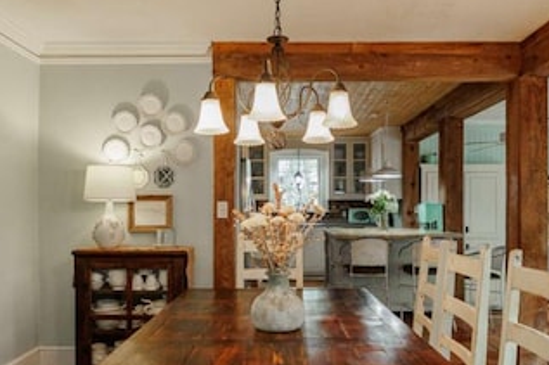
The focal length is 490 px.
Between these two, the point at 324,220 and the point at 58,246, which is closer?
the point at 58,246

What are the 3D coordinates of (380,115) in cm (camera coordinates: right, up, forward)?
(146, 93, 687)

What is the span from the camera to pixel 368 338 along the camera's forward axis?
170 cm

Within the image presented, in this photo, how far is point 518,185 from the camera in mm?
3708

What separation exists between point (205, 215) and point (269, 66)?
74.4 inches

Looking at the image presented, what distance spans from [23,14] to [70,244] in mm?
1638

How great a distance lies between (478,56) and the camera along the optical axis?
12.2ft

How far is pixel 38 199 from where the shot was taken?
3.73 m

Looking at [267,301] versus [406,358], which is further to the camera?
[267,301]

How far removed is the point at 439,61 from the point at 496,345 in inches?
95.5

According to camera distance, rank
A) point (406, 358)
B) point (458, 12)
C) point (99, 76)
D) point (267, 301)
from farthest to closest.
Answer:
1. point (99, 76)
2. point (458, 12)
3. point (267, 301)
4. point (406, 358)

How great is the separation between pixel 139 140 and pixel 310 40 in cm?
148

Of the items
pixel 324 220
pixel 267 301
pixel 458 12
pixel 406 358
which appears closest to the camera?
pixel 406 358

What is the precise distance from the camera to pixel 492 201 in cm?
720

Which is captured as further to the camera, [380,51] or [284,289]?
[380,51]

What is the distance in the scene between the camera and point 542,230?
12.0 feet

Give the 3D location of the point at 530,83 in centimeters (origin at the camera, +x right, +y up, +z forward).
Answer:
(190, 73, 369)

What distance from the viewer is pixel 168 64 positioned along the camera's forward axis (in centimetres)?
375

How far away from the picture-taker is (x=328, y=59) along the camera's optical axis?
146 inches

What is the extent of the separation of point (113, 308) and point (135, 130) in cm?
131

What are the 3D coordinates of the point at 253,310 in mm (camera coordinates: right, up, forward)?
(-76, -473, 1806)

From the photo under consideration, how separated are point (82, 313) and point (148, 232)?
2.44ft

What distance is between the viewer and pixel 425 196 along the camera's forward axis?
299 inches
